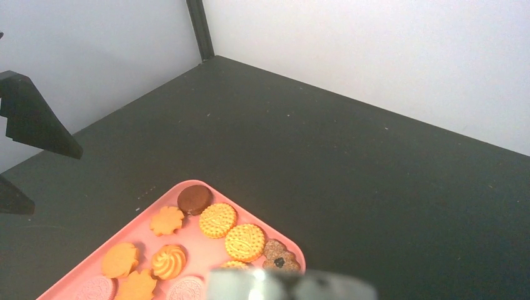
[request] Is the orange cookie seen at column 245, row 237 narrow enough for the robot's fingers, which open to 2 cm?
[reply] No.
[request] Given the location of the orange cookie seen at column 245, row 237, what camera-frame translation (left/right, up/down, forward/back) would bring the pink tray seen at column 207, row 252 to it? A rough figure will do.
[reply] Right by 5 cm / up by 2 cm / back by 0 cm.
